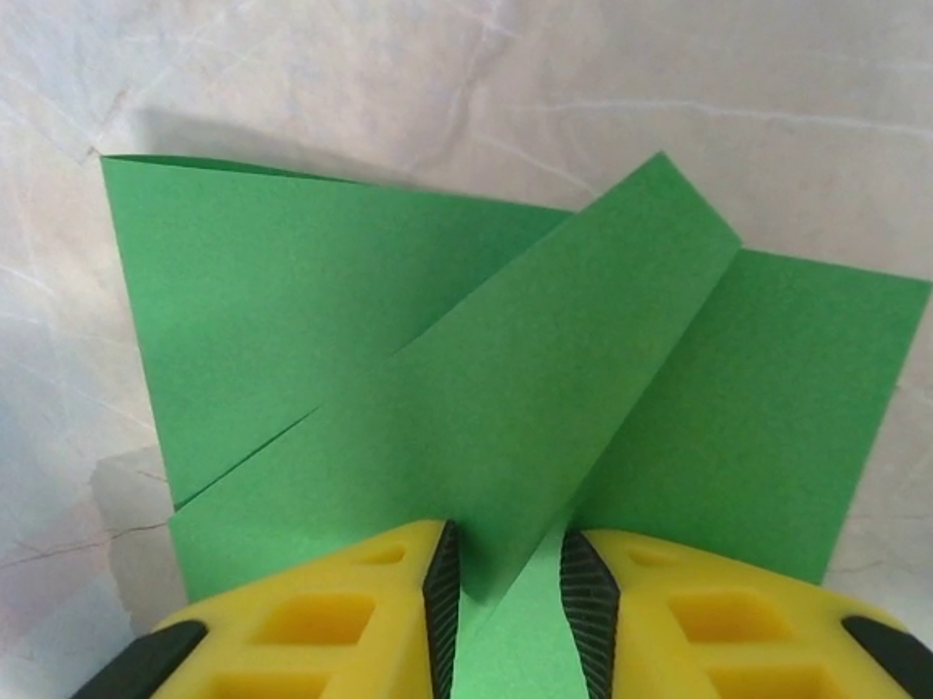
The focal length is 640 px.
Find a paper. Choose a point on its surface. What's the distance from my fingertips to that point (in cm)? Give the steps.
Where the fingertips would meet: at (522, 551), depth ≈ 9.3 cm
Paper: at (374, 358), depth ≈ 8.5 cm
Ahead = object depth - fingertip depth = 8.5 - 9.3 = -0.8 cm
Right of the fingertips ≈ -2.0 cm
Down from the fingertips ≈ -2.9 cm
Total distance = sqrt(ahead^2 + right^2 + down^2) = sqrt((-0.8)^2 + (-2.0)^2 + (-2.9)^2) = 3.6 cm
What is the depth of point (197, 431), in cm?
9.9
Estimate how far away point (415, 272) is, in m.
0.079
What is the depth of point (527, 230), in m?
0.073
